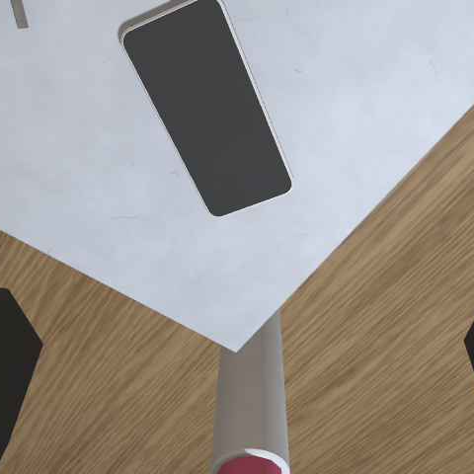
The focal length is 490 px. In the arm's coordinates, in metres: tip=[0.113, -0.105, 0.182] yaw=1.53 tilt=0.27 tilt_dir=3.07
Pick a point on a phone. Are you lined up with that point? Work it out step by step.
Phone: at (209, 105)
Spot straight below the gripper: (254, 63)
Error right in the image ≈ -0.032 m
Error up in the image ≈ -0.026 m
Image right, in the arm's axes = (cos(yaw), sin(yaw)) = (cos(1.53), sin(1.53)) = (0.041, 0.999)
Image up, in the arm's axes = (-sin(yaw), cos(yaw)) = (-0.999, 0.041)
Move = error right × image right + error up × image up = -0.032 × (0.041, 0.999) + (-0.026) × (-0.999, 0.041) = (0.025, -0.033) m
New position = tip + move = (0.113, -0.105) + (0.025, -0.033) = (0.138, -0.138) m
Length of the move = √(0.025² + (-0.033)²) = 0.041 m
Lined up (within 0.02 m)? 0.041 ≥ 0.02, so no
